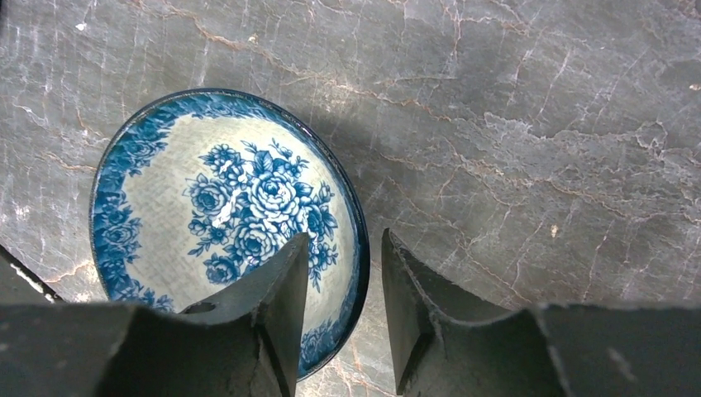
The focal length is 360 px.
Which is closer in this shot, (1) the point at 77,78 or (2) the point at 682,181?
(2) the point at 682,181

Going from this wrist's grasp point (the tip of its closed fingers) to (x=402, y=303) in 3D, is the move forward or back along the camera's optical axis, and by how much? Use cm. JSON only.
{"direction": "back", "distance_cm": 5.8}

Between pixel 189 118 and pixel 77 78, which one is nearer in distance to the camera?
pixel 189 118

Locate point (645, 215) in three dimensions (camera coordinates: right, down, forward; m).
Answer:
(0.125, 0.007, 0.149)

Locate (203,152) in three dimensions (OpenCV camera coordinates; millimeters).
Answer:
(-67, -22, 164)

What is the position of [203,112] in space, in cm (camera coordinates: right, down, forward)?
(-5.6, -3.3, 13.6)

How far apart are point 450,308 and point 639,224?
12.9cm

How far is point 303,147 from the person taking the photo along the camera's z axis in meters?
0.149

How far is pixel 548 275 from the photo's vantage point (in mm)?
162

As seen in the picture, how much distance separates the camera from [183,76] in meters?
0.188

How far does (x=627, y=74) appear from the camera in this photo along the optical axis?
0.467ft

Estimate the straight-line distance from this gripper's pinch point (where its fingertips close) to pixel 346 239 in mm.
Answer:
4

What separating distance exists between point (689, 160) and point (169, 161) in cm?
21.7

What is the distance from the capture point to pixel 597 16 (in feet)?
0.464

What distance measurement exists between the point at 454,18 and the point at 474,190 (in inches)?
2.99

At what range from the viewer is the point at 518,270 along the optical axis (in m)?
0.165

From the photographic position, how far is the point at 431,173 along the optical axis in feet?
0.547

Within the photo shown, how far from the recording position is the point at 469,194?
0.164m

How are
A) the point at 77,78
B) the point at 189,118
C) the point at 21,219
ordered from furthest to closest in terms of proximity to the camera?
the point at 21,219
the point at 77,78
the point at 189,118

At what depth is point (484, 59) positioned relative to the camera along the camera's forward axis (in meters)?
0.154

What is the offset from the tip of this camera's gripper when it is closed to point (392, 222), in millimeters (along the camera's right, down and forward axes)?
(23, -5, 26)

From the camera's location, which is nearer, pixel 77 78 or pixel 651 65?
pixel 651 65

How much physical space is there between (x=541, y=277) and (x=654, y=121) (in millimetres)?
79

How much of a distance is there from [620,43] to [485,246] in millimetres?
99

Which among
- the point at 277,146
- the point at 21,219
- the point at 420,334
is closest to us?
the point at 420,334

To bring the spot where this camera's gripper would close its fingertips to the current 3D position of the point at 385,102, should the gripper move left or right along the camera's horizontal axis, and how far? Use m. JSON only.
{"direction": "right", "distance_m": 0.019}

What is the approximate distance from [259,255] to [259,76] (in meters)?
0.091
